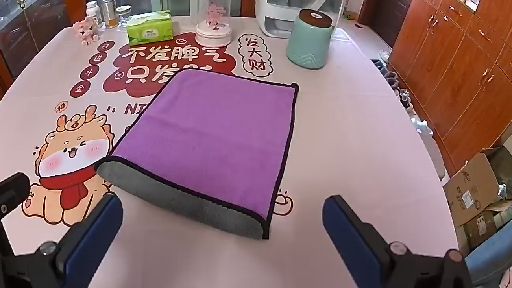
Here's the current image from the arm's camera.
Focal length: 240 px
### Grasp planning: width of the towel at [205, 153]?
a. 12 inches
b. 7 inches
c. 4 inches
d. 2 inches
a. 12 inches

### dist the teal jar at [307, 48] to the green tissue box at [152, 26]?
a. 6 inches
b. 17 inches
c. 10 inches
b. 17 inches

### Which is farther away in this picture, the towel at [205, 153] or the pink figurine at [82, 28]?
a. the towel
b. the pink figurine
b. the pink figurine

